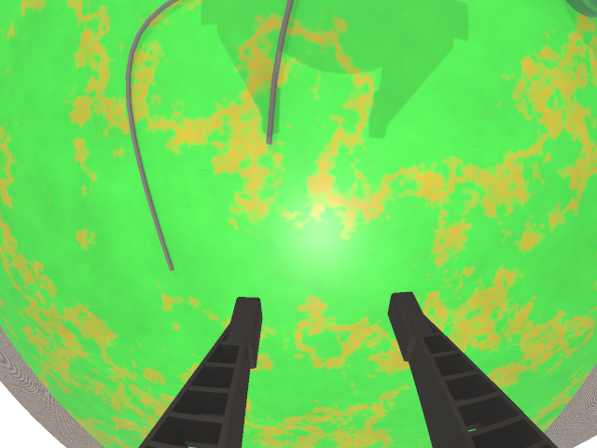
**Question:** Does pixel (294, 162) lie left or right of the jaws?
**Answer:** left

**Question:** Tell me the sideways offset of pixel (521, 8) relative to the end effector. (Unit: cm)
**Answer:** right: 14.7 cm

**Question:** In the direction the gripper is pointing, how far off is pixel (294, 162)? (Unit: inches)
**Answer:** around 4.1 in

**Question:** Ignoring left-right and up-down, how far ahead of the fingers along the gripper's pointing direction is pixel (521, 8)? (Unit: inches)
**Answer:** around 3.6 in

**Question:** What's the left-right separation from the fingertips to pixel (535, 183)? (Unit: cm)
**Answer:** right: 17.7 cm

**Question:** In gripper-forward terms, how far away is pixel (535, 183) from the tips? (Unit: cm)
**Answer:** around 9.1 cm

